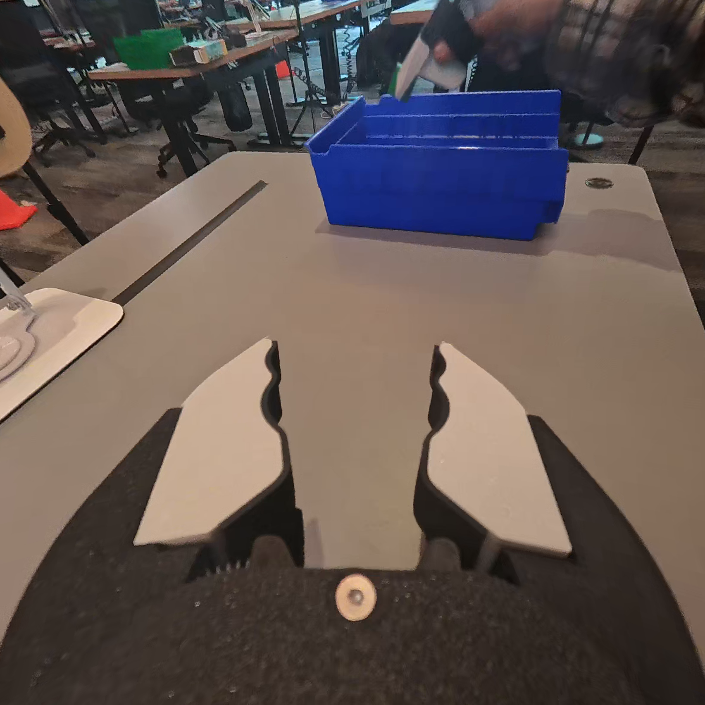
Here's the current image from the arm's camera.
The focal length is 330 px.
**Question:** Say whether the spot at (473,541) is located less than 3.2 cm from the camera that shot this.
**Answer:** No

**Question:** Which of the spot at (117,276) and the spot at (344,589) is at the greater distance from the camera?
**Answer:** The spot at (117,276)

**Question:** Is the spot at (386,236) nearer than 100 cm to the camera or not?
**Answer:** Yes

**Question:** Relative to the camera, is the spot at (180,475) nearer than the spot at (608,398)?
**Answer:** Yes

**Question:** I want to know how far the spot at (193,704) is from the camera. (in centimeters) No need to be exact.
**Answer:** About 4 cm

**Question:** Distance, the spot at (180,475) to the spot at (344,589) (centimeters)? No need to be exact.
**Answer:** About 4 cm

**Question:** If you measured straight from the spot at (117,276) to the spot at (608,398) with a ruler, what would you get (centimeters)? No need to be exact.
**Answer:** About 55 cm

